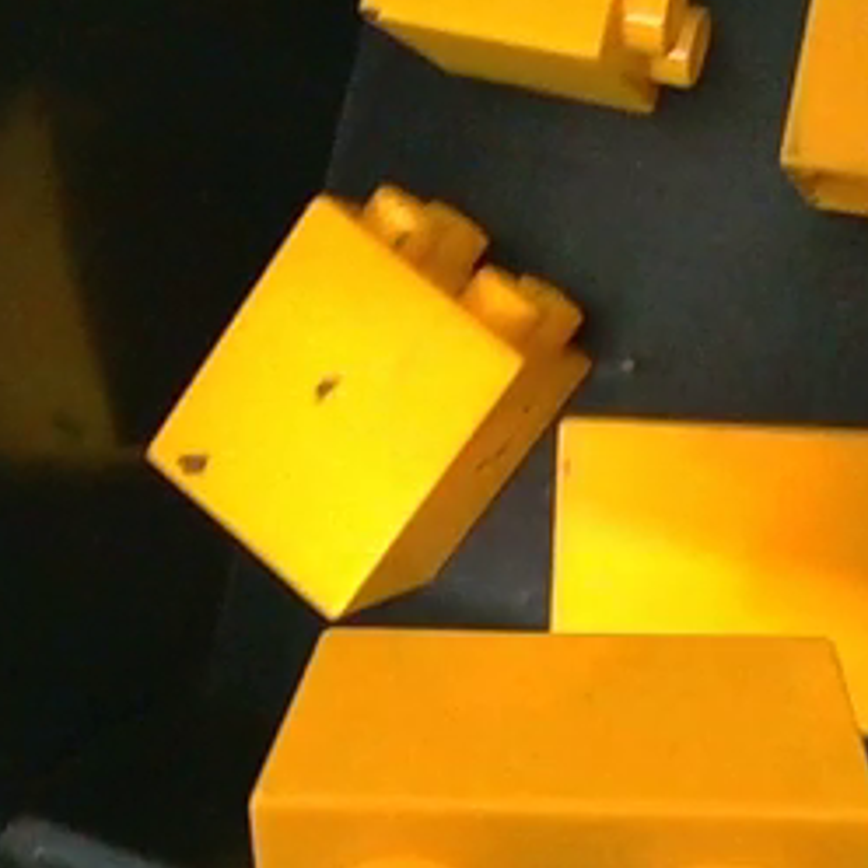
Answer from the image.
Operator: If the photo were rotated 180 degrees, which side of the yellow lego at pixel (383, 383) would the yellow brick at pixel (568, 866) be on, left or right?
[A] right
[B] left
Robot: [B]
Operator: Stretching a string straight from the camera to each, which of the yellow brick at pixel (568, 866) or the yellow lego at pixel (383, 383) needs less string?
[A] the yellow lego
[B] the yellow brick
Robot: [B]
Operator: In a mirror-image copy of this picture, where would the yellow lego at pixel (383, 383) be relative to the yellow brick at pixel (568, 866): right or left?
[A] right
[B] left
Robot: [A]
